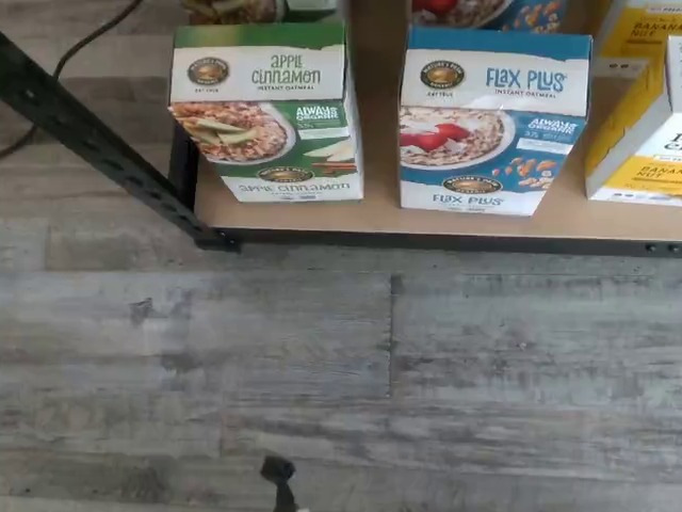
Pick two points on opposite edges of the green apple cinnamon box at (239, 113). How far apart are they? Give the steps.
Actual size ≈ 12.9 cm
Opposite edges: (174, 115), (355, 111)
Apparent size = √((355 − 174)² + (115 − 111)²) = 181 px
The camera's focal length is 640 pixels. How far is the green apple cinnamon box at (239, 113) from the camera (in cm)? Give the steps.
Depth = focal length × actual size ÷ apparent size = 640 × 12.9 ÷ 181 = 45.6 cm
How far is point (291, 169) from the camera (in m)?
0.543
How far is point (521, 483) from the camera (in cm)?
64.1
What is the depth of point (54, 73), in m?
0.726
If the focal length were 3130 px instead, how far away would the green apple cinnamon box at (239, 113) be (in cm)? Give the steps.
Depth = focal length × actual size ÷ apparent size = 3130 × 12.9 ÷ 181 = 223.1 cm
